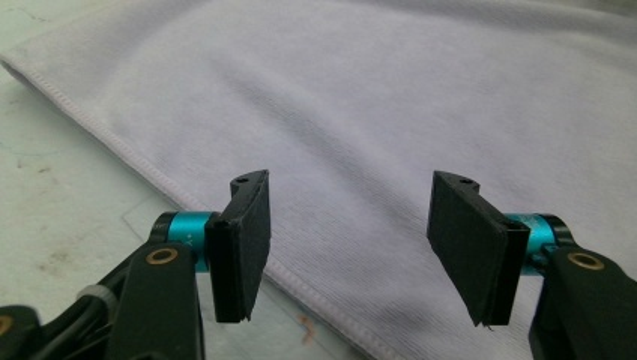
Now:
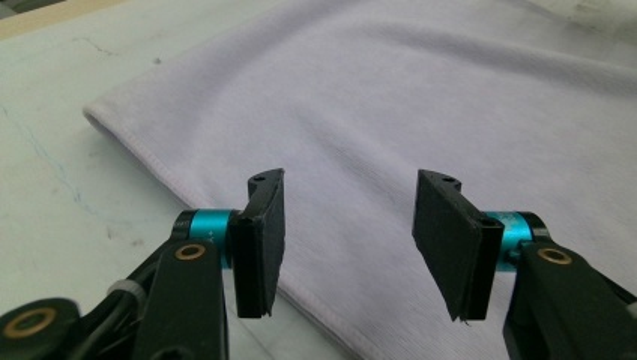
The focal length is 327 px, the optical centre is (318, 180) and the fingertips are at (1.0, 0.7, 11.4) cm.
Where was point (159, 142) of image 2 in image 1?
[69, 82]
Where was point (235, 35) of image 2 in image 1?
out of view
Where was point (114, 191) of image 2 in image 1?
[29, 130]
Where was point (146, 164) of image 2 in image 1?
[63, 107]
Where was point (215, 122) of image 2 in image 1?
[132, 69]
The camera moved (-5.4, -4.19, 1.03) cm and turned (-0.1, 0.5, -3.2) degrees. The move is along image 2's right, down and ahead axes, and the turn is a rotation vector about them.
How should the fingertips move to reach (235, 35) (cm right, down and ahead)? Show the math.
In image 1: out of view, so can't triangulate
Depth by eye ≈ 25.2 cm
Right of the camera ≈ -6.5 cm
Down from the camera ≈ -11.3 cm
Offset = (right, down, depth) - fingertips = (-6.5, -11.3, 25.2) - (1.0, 0.7, 11.4) = (-7.5, -12.0, 13.8) cm
Is that point where the fingertips would close? no
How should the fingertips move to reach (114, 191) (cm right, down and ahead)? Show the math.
In image 1: (29, 130)
Lens distortion: small
With the camera's turn undone = (29, 130) rotated by (0.1, -0.5, 3.2) degrees = (27, 113)
Shift in x = 27 - 114 = -87 px
Pixels from centre = 27 - 318 = -291 px
Depth = (focal length * move right - pixels from centre * move ahead) / shift = (327 * (-5.4) - (-291) * 1.03) / (-87) = (-1765.8 - (-299.73)) / (-87) = -1466.07 / (-87) = 16.9 cm
Right of the camera = (x - centre x) * depth / focal length = (114 - 318) * 16.9 / 327 = -10.5 cm
Down from the camera = (y - centre y) * depth / focal length = (191 - 180) * 16.9 / 327 = 0.6 cm
Offset = (right, down, depth) - fingertips = (-10.5, 0.6, 16.9) - (1.0, 0.7, 11.4) = (-11.5, -0.1, 5.5) cm
Is that point where the fingertips would close? no
